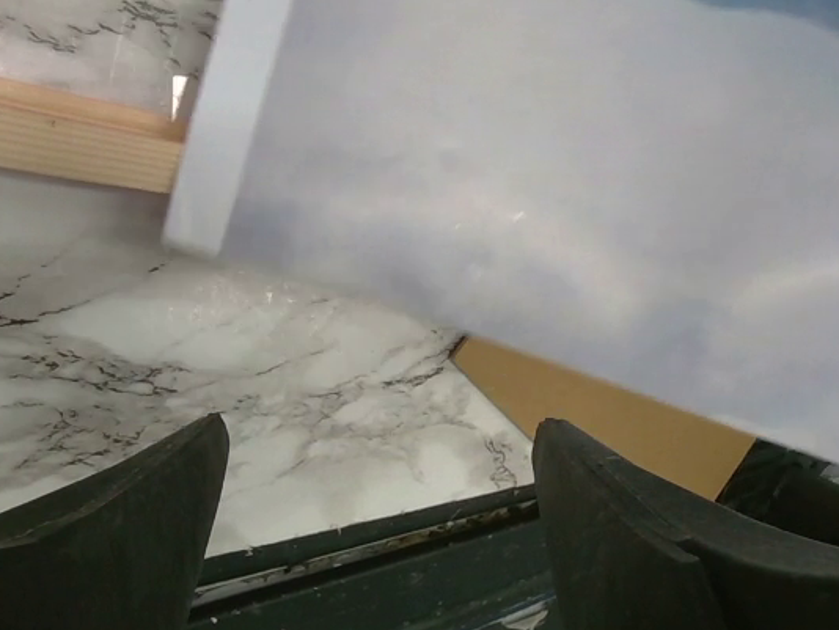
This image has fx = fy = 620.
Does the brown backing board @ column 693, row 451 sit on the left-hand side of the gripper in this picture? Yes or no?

no

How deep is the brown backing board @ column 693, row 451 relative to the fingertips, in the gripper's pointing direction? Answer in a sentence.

In the gripper's forward direction, the gap from the tips to the brown backing board @ column 693, row 451 measures 13.7 centimetres.

